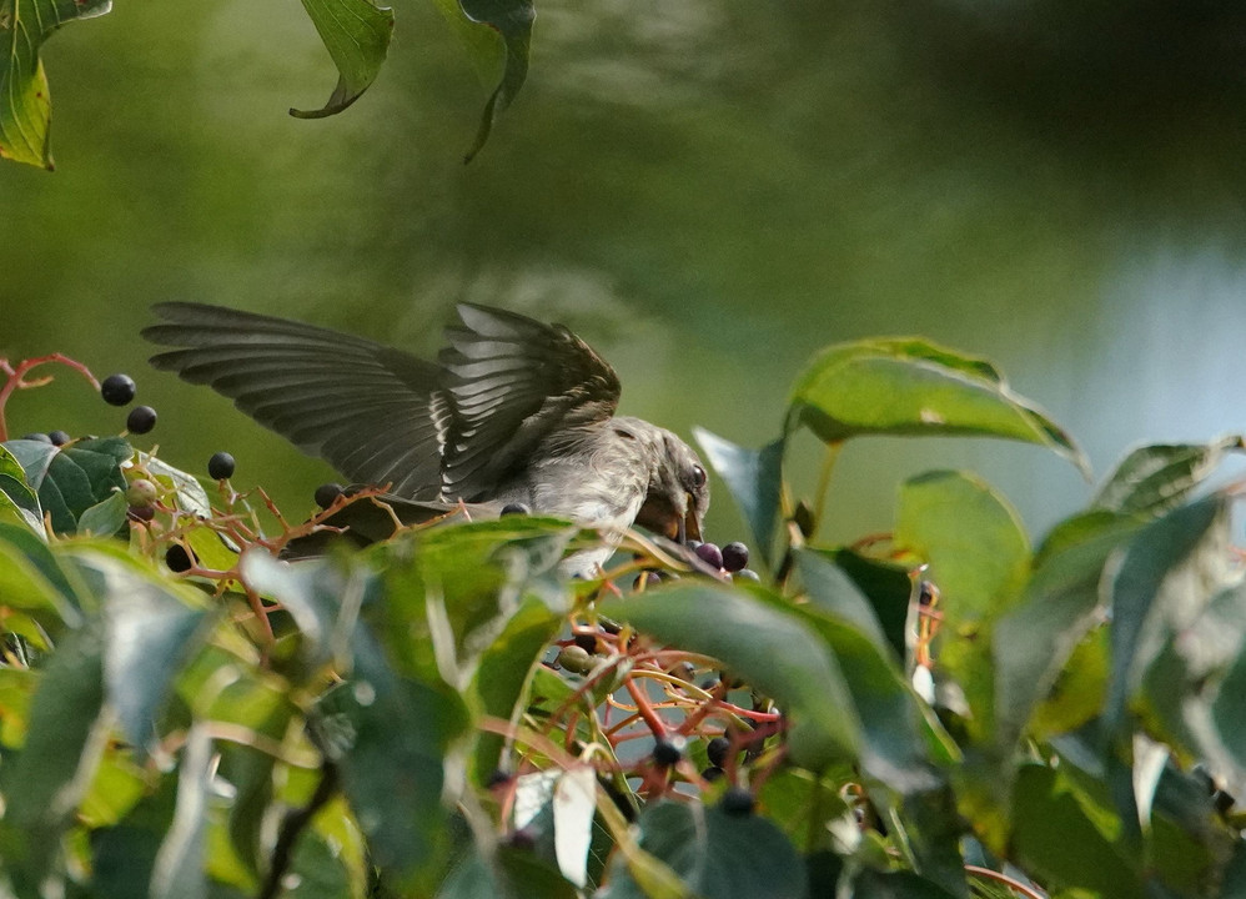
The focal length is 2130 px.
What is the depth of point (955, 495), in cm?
47.5
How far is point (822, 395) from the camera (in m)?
0.489
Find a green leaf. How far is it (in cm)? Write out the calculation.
Pixel: (915, 397)
Opposite edges: (798, 380), (1080, 450)
Span in the image = √((1080 − 798)² + (450 − 380)²) = 291 px
Real span ≈ 6.6 cm
Depth = focal length × real span / span in the image = 2130 × 6.6 / 291 = 48.3 cm
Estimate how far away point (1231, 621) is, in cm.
45.8
